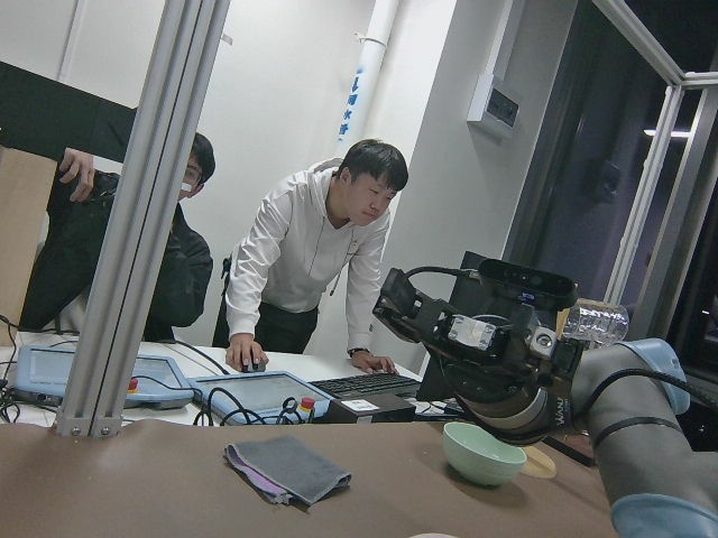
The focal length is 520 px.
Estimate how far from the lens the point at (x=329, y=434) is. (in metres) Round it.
About 0.82 m.
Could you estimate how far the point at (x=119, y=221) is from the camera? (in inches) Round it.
About 23 in.
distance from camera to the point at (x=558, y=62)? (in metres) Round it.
About 3.04 m.
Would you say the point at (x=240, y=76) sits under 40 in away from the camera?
Nope.
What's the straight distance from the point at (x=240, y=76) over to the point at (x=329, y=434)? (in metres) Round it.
About 2.04 m.
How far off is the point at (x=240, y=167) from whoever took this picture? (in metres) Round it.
About 2.52 m.
